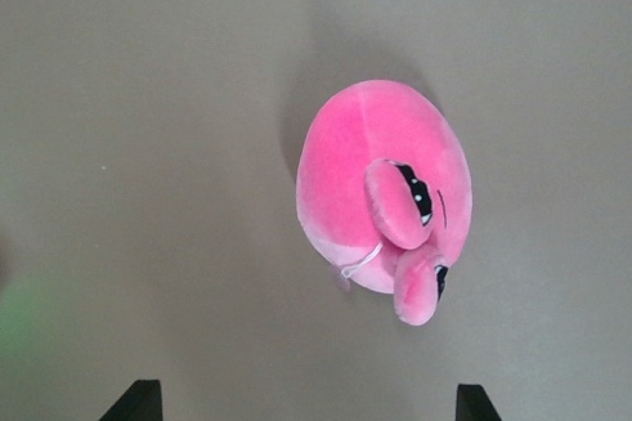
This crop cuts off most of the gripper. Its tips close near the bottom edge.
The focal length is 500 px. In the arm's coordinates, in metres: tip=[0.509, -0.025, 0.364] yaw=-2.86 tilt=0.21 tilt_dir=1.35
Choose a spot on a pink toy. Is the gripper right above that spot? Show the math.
Pink toy: pixel (381, 188)
Going straight down, the gripper lands at: (356, 228)
Gap right in the image ≈ 0.020 m
Gap up in the image ≈ 0.040 m
Image right, in the arm's axes = (cos(yaw), sin(yaw)) = (cos(-2.86), sin(-2.86)) = (-0.961, -0.278)
Image up, in the arm's axes = (-sin(yaw), cos(yaw)) = (0.278, -0.961)
Move = gap right * image right + gap up * image up = 0.020 * (-0.961, -0.278) + 0.040 * (0.278, -0.961) = (-0.008, -0.044) m
Target = tip + move = (0.509, -0.025) + (-0.008, -0.044) = (0.501, -0.069) m
Length of the move = sqrt((-0.008)^2 + (-0.044)^2) = 0.045 m
Lined up (within 0.02 m)? 0.045 >= 0.02, so no
